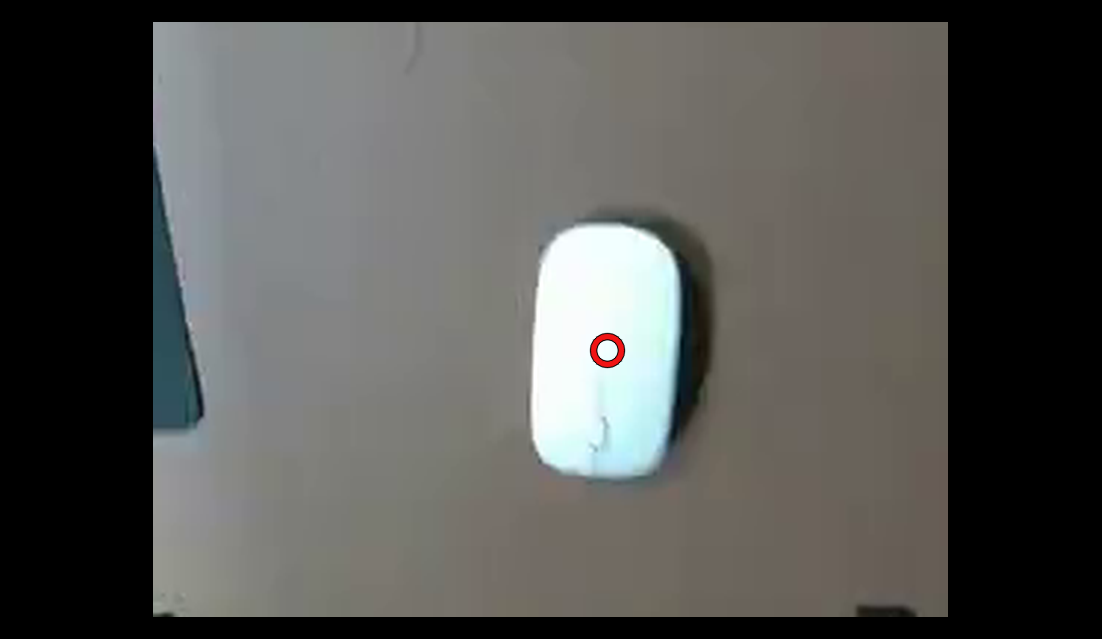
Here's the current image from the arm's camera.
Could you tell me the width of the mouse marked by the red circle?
roughly 5.8 centimeters

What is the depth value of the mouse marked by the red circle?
roughly 45.6 centimeters

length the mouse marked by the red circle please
roughly 11.0 centimeters

